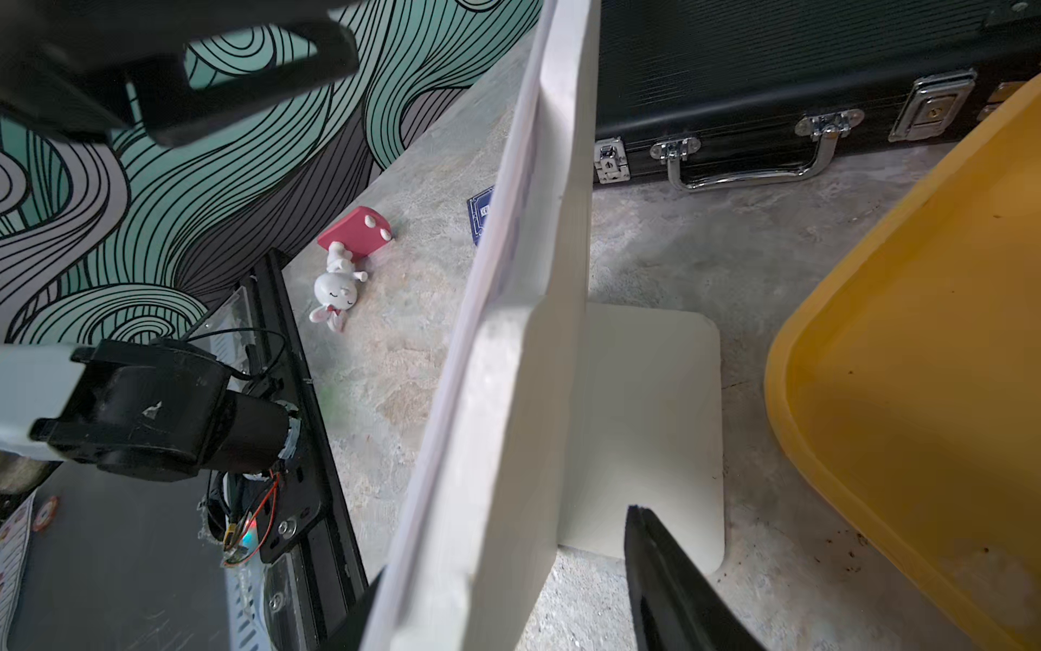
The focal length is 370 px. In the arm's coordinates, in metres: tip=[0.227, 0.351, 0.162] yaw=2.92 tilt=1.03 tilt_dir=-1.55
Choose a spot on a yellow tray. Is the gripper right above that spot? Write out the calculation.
Yellow tray: pixel (905, 362)
Spot straight below the gripper: (624, 542)
Gap right in the image ≈ 0.163 m
Gap up in the image ≈ 0.081 m
Image right, in the arm's axes = (cos(yaw), sin(yaw)) = (cos(2.92), sin(2.92)) = (-0.976, 0.220)
Image up, in the arm's axes = (-sin(yaw), cos(yaw)) = (-0.220, -0.976)
Move = gap right · image right + gap up · image up = 0.163 · (-0.976, 0.220) + 0.081 · (-0.220, -0.976) = (-0.177, -0.043) m
New position = tip + move = (0.227, 0.351) + (-0.177, -0.043) = (0.050, 0.308) m
Distance to move = √((-0.177)² + (-0.043)²) = 0.182 m
Lined up (within 0.02 m)? 0.182 ≥ 0.02, so no
